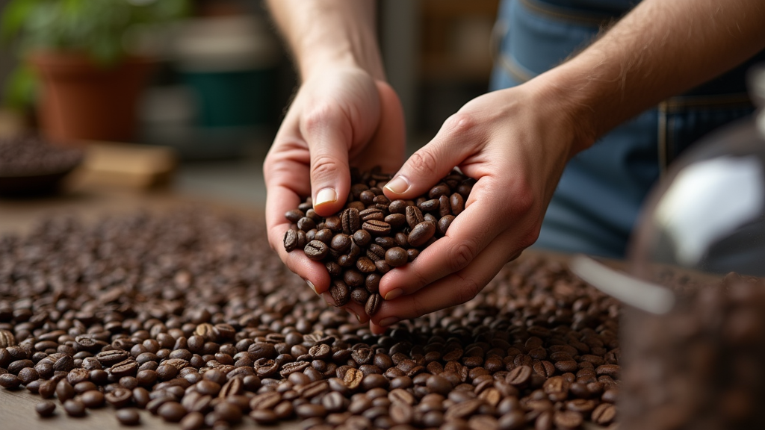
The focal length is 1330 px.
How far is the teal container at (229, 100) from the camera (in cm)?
208.0
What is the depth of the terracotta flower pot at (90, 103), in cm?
139.9
